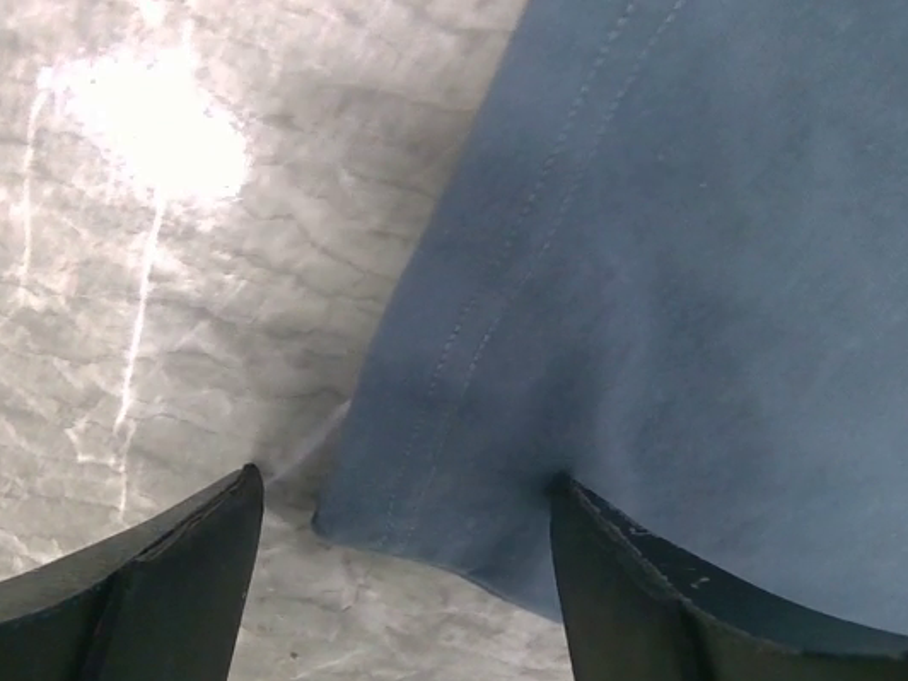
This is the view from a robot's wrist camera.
sideways move needed to align with the blue cloth @ <690, 292>, in m? Answer in JSON. Positive means right.
Answer:
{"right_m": 0.06}
how far away is the blue cloth @ <690, 292> from the camera in this shot
I need it in m. Answer in JSON.
Answer:
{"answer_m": 0.13}
